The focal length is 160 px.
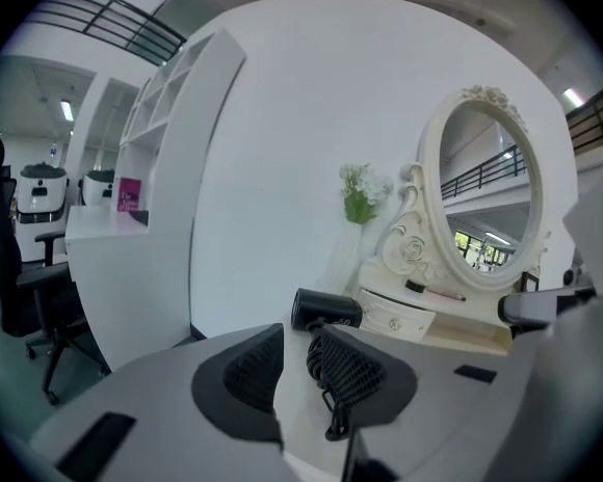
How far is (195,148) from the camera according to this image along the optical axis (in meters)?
0.649

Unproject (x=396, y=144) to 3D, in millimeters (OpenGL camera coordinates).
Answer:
(290, 298, -399)

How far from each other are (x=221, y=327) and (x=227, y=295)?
223mm

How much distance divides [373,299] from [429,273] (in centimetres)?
21.9

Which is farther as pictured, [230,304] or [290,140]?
[230,304]

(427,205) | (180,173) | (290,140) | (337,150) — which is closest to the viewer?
(427,205)

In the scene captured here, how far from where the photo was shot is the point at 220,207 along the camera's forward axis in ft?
2.252

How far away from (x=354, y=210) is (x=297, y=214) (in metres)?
0.217

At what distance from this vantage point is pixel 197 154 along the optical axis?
26.25 inches

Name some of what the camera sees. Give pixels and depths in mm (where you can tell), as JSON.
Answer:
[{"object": "cord", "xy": [337, 416]}, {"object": "hair dryer", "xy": [326, 310], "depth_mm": 237}]

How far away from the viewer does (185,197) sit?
68.5cm

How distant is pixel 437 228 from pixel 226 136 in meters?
0.946

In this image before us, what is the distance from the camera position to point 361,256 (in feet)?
1.425

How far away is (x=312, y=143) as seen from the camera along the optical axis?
20.02 inches

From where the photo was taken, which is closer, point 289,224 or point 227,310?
point 289,224

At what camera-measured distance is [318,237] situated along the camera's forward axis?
1.694 ft

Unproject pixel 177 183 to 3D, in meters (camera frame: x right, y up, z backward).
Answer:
(-0.597, 0.286, -0.619)

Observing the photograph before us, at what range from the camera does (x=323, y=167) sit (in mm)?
499
